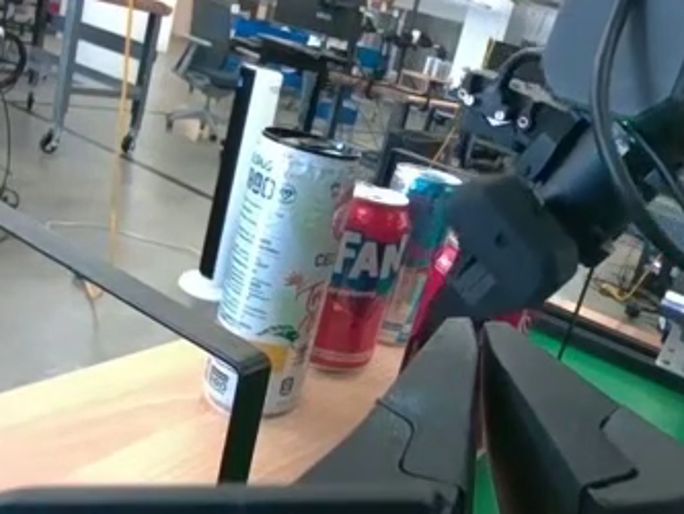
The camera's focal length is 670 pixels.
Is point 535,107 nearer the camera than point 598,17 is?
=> No.
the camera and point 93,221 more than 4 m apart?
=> No.
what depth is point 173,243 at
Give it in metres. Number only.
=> 3.03
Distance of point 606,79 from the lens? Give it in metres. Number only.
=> 0.23
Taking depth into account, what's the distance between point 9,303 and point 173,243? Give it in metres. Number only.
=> 0.80
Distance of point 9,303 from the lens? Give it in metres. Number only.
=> 2.35
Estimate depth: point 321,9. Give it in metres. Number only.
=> 3.12
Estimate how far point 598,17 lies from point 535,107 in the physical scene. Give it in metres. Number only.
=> 0.09
